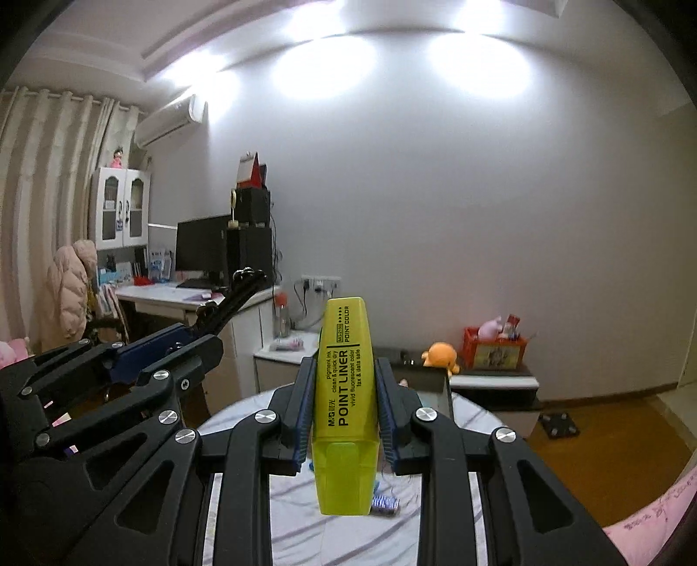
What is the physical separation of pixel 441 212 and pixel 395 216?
25.0cm

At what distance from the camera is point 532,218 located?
1168 millimetres

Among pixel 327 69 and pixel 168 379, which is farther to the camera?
pixel 327 69

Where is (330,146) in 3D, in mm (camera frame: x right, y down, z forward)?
(-72, -884, 1383)

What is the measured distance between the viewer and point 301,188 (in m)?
1.478

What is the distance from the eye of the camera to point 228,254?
129.6 cm

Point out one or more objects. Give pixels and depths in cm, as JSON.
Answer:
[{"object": "yellow highlighter", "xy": [346, 394], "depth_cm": 9.7}]

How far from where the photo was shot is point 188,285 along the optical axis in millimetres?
1598

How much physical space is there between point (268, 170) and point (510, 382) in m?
1.801

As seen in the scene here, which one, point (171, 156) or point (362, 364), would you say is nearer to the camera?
point (362, 364)

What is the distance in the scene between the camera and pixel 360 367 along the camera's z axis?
0.106 m

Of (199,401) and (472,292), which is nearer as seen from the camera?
(472,292)

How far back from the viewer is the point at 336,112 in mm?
1328

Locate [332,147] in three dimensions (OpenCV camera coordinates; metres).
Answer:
(-0.061, -0.874, 1.382)

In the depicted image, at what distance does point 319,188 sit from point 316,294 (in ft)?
2.046

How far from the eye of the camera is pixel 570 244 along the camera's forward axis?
1121 millimetres

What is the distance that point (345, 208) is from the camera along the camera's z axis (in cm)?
143.7

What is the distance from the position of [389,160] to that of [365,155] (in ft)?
0.449
